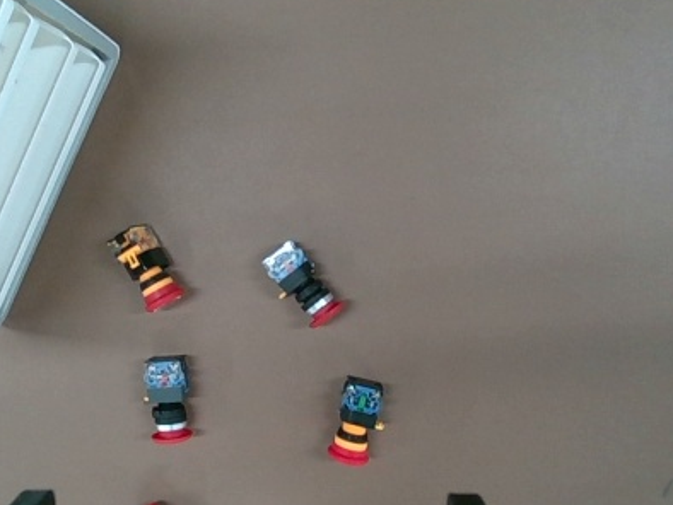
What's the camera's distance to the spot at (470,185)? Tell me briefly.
The distance from the camera to the spot at (470,185) is 24 inches.

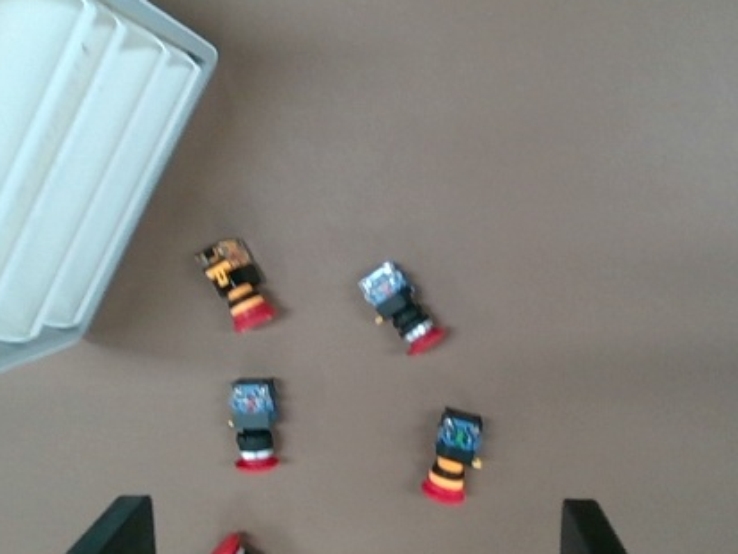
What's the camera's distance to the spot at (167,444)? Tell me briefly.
The distance from the camera to the spot at (167,444) is 25 inches.

